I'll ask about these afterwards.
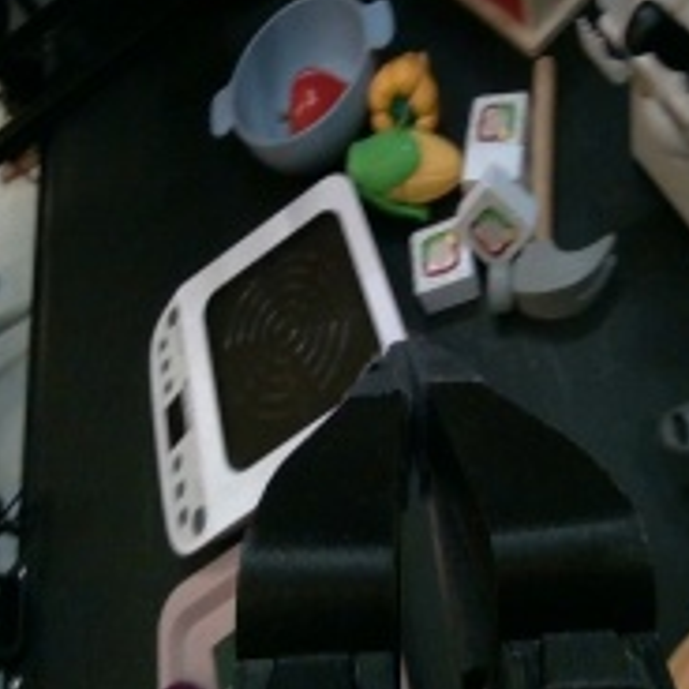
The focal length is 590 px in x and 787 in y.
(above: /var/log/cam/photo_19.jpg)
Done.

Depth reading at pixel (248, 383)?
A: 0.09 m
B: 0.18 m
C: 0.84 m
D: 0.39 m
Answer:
D
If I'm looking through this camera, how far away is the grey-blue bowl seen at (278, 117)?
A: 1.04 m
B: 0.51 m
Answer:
B
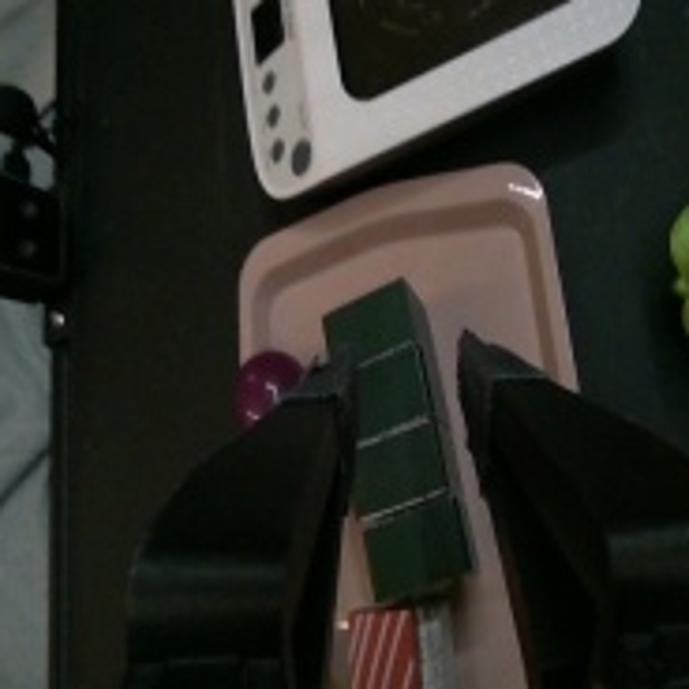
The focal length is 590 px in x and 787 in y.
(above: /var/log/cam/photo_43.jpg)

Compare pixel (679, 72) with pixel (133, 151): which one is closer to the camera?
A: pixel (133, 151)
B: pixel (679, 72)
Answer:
B
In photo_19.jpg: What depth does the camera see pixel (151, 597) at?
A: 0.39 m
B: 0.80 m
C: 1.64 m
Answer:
A
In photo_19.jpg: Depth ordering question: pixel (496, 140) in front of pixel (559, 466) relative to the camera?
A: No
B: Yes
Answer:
A
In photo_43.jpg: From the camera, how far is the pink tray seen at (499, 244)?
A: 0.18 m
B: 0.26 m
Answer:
B
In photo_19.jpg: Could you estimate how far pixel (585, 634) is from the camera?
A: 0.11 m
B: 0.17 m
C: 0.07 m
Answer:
C
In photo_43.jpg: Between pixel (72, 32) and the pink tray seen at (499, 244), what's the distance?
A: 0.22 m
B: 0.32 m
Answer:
B
